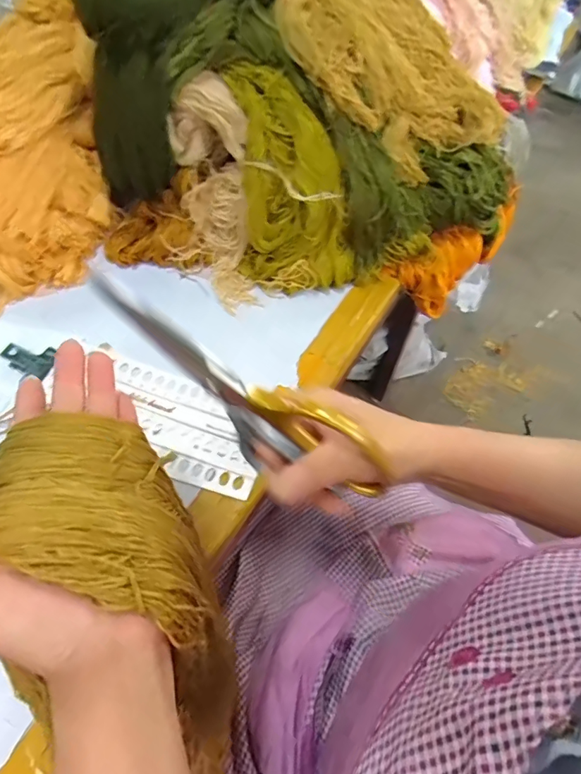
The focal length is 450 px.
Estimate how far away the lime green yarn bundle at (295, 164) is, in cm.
47.4
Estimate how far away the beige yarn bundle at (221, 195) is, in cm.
48.7
